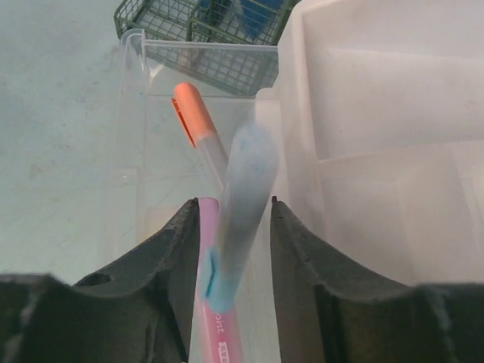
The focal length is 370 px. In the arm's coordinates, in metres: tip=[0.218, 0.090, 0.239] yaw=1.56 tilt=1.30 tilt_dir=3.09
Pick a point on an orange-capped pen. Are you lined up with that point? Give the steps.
Orange-capped pen: pixel (192, 114)
Going straight down, the gripper lands at: (196, 274)
Gap right in the image: about -0.018 m
Gap up in the image: about 0.085 m
Image right, in the arm's axes = (cos(yaw), sin(yaw)) = (cos(1.56), sin(1.56)) = (0.011, 1.000)
Image up, in the arm's axes = (-sin(yaw), cos(yaw)) = (-1.000, 0.011)
Move = gap right * image right + gap up * image up = -0.018 * (0.011, 1.000) + 0.085 * (-1.000, 0.011) = (-0.085, -0.017) m
New position = tip + move = (0.218, 0.090) + (-0.085, -0.017) = (0.133, 0.073) m
Length of the move = sqrt((-0.085)^2 + (-0.017)^2) = 0.087 m
Lined up (within 0.02 m)? 0.087 >= 0.02, so no
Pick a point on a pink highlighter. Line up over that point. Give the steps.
Pink highlighter: pixel (224, 349)
Going straight down, the gripper lands at: (196, 274)
Gap right in the image: about 0.007 m
Gap up in the image: about -0.058 m
Image right, in the arm's axes = (cos(yaw), sin(yaw)) = (cos(1.56), sin(1.56)) = (0.011, 1.000)
Image up, in the arm's axes = (-sin(yaw), cos(yaw)) = (-1.000, 0.011)
Move = gap right * image right + gap up * image up = 0.007 * (0.011, 1.000) + (-0.058) * (-1.000, 0.011) = (0.058, 0.006) m
New position = tip + move = (0.218, 0.090) + (0.058, 0.006) = (0.276, 0.096) m
Length of the move = sqrt(0.058^2 + 0.006^2) = 0.058 m
Lined up already (within 0.02 m)? 0.058 >= 0.02, so no
